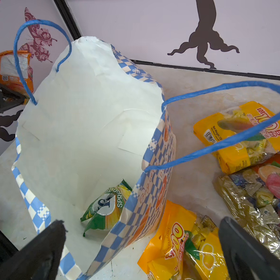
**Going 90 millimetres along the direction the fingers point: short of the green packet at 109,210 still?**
yes

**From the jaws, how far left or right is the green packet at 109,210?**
55 millimetres to the left

